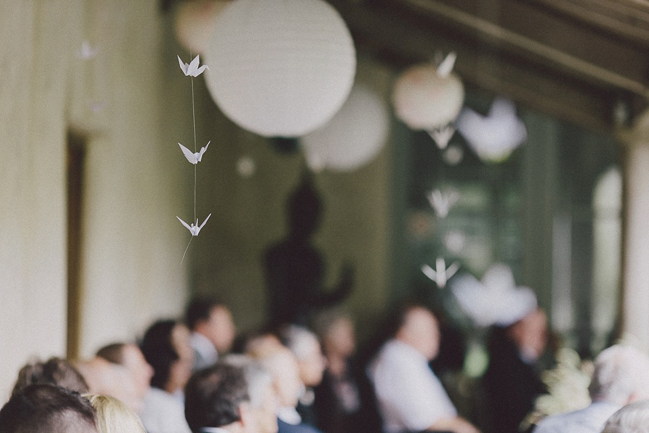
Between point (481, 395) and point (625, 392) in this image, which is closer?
point (625, 392)

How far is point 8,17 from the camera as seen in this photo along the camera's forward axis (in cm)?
449

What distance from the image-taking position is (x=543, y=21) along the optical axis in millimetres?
7667

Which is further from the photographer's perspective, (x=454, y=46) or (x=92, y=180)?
(x=454, y=46)

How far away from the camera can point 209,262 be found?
1299 cm

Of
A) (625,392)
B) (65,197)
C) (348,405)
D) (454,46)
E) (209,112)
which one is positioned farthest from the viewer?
(209,112)

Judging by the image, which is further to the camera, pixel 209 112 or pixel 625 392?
pixel 209 112

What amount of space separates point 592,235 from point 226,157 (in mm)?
3572

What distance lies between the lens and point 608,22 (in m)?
6.77

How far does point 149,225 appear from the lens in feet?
30.5

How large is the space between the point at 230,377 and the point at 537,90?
6320 mm

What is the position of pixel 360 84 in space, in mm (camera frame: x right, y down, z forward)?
(342, -1250, 13245)

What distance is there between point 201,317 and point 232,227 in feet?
18.9

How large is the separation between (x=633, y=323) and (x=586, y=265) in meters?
4.48

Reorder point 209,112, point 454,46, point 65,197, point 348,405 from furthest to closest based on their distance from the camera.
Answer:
point 209,112
point 454,46
point 348,405
point 65,197

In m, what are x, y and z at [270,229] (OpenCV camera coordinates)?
(-0.51, 0.12, 13.23)

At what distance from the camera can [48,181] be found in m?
5.41

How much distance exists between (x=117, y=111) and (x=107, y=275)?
95 centimetres

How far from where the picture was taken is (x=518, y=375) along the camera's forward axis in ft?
26.3

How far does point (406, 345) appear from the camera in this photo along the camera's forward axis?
7.30m

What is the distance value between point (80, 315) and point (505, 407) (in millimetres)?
2547

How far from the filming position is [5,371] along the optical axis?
458cm

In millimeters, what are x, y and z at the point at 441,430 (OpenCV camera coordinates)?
(565, 1030, 6742)
